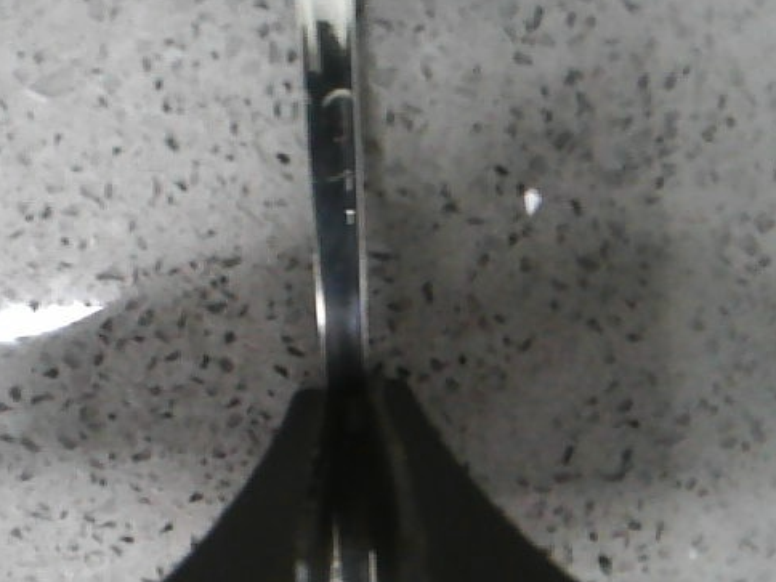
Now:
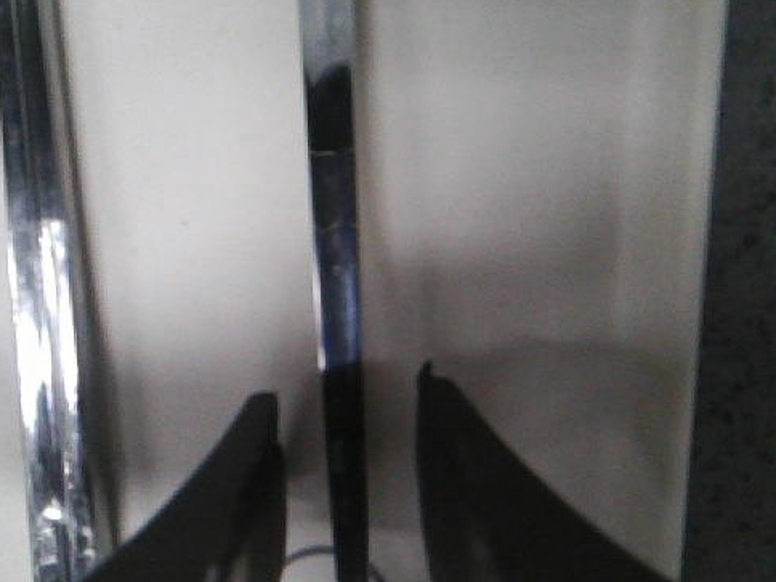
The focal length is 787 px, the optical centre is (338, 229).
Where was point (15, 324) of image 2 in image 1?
out of view
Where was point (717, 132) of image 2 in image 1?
out of view
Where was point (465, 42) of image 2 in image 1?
out of view
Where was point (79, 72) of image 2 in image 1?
out of view
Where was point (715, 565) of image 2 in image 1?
out of view
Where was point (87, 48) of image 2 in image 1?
out of view
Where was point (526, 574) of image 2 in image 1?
on the gripper
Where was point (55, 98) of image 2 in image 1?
out of view
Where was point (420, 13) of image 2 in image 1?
out of view
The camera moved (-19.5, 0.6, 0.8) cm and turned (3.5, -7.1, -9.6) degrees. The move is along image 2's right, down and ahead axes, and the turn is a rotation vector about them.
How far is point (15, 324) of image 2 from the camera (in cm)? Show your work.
In image 1: out of view, so can't triangulate
Depth by eye: about 12.9 cm
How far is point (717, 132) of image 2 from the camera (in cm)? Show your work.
In image 1: out of view, so can't triangulate
Depth by eye: about 12.0 cm
